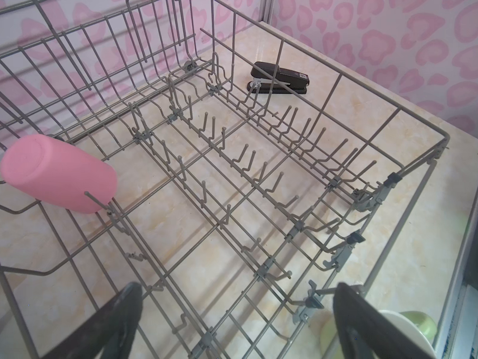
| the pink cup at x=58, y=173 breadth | 3 inches |
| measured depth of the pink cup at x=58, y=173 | 9 inches |
